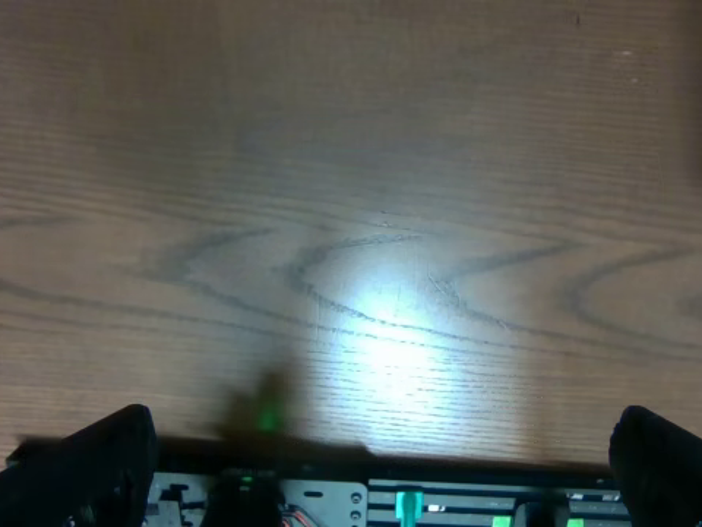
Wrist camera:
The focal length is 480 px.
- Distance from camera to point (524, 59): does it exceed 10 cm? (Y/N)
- Y
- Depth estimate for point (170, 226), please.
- 34.7 cm
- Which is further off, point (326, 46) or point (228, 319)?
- point (228, 319)
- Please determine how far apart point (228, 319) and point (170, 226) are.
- 8.2 cm
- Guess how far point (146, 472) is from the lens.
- 9.7 cm
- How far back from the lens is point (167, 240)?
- 35.0 cm
